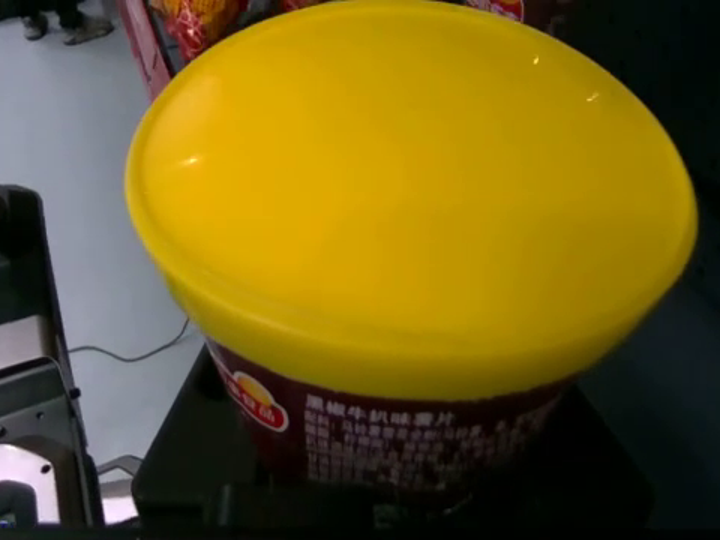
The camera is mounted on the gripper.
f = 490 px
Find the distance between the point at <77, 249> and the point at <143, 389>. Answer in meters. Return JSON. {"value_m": 0.6}
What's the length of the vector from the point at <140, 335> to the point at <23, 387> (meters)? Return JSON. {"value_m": 1.0}
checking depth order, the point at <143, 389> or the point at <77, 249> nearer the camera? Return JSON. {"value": "point at <143, 389>"}
